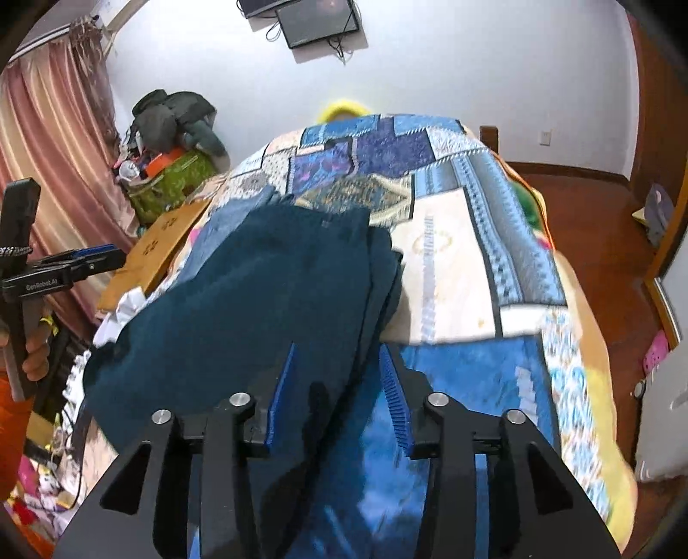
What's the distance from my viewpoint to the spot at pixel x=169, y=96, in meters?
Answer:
1.199 meters
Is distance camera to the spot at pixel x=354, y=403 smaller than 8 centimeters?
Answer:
no
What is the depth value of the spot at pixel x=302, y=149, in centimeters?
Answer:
73.6 centimeters
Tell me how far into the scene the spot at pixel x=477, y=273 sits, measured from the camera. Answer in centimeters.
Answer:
25.0 centimeters
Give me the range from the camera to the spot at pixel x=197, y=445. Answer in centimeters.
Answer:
6.3 centimeters
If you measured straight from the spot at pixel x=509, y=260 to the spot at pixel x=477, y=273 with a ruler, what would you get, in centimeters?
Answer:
4.3 centimeters
